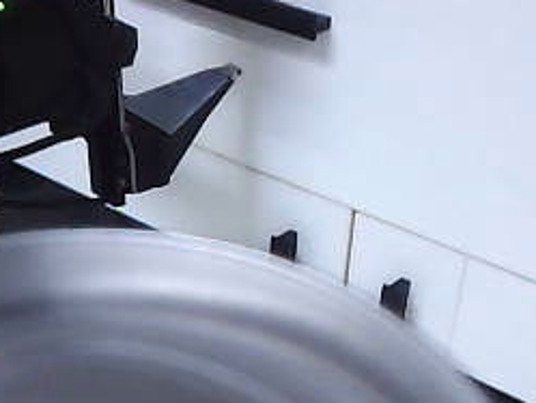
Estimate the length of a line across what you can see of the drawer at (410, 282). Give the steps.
Physical size ≈ 6.6 cm
Opposite edges: (352, 258), (458, 302)
Apparent size = √((458 - 352)² + (302 - 258)²) = 115 px
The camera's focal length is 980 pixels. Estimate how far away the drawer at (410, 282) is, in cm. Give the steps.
Depth = focal length × physical size / apparent size = 980 × 6.6 / 115 = 56.2 cm
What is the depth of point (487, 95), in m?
0.459
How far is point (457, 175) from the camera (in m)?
0.488
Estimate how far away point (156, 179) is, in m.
0.493
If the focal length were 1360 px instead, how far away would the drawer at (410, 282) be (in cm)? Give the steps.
Depth = focal length × physical size / apparent size = 1360 × 6.6 / 115 = 78.1 cm
